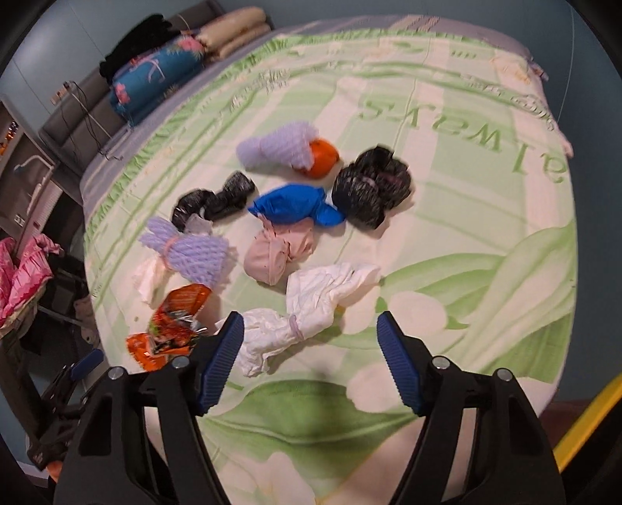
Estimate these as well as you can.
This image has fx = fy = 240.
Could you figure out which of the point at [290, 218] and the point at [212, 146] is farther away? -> the point at [212, 146]
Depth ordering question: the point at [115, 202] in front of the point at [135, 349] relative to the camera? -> no
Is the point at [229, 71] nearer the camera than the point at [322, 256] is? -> no
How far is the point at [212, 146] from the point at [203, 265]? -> 32.6 cm
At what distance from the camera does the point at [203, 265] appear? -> 23.4 cm
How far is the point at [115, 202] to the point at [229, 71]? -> 70.7 cm
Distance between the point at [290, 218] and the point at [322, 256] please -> 4.8 cm
